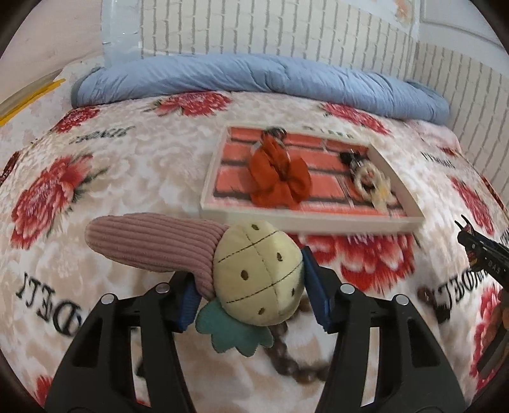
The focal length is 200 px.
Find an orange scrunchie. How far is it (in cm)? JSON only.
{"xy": [282, 179], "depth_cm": 24.3}
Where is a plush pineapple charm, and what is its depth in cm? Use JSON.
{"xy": [248, 267], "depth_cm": 8.8}
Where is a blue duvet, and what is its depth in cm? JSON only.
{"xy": [377, 93], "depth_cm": 66.2}
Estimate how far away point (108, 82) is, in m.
0.551
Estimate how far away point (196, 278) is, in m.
0.089
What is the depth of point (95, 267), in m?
0.162
